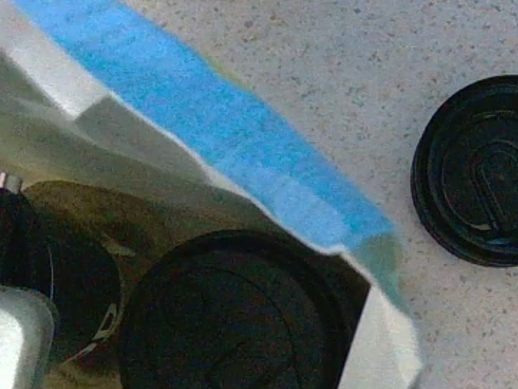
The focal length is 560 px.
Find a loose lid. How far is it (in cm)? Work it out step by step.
Position in the image: (511, 171)
Edge pixels: (510, 75), (510, 266)
Size in pixels = 266 - 75 = 191 px
Physical size ≈ 9.0 cm
Distance from the camera = focal length · physical size / size in pixels = 560 · 9.0 / 191 = 26.4 cm
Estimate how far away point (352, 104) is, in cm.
31.6
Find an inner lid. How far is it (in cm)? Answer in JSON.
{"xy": [225, 350], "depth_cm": 19.4}
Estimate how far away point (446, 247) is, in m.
0.280
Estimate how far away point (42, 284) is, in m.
0.186
